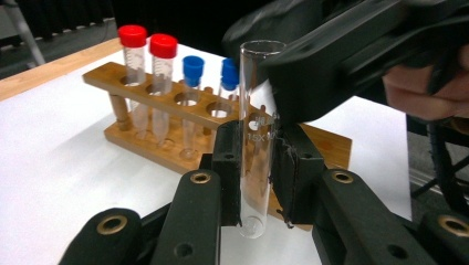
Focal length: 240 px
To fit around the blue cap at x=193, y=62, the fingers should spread 0.015 m.
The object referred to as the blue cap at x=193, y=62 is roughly 0.023 m long.
